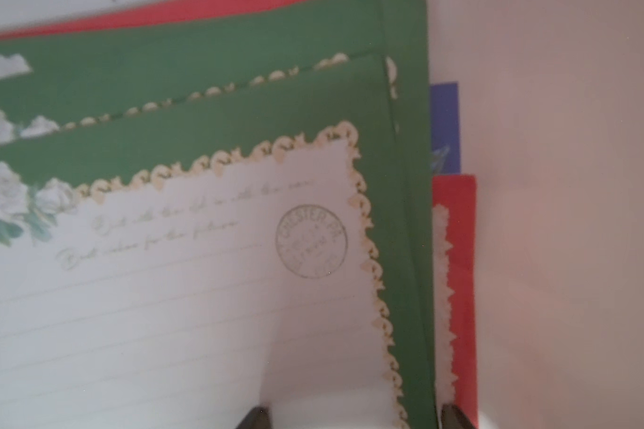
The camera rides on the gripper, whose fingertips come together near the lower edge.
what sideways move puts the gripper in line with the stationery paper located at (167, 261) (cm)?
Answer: Probably 5.2 cm left.
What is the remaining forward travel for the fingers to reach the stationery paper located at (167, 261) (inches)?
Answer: Around 0.4 in forward.
